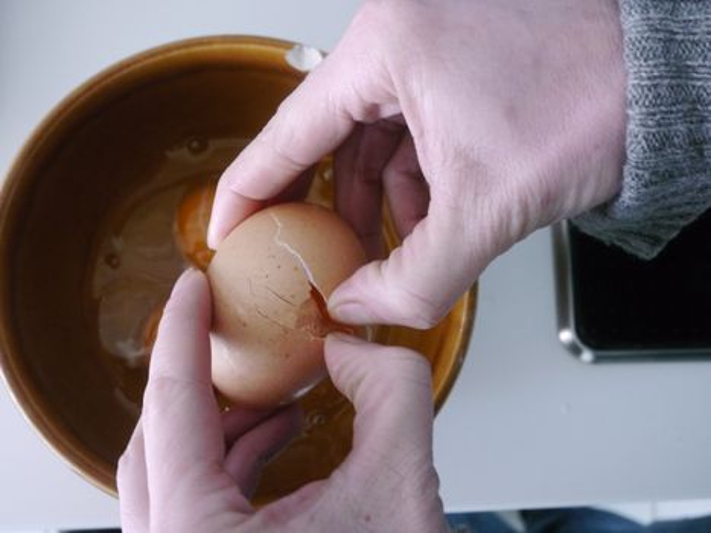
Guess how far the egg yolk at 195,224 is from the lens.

Its depth is about 15 inches.

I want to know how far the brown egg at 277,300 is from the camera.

Depth: 12 inches.

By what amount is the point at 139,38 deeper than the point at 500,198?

The gap is 4 inches.

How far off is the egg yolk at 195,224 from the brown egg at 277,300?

My estimate is 3 inches.

